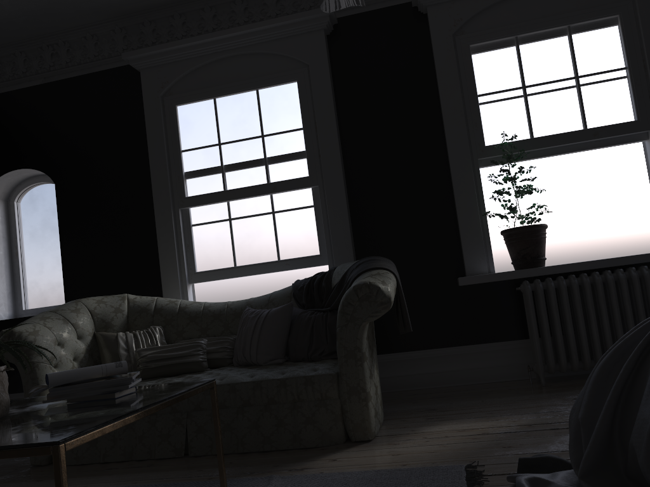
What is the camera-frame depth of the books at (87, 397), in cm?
239.0
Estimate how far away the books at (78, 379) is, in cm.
239.1
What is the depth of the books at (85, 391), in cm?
239.4
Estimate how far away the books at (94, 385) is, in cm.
238.5
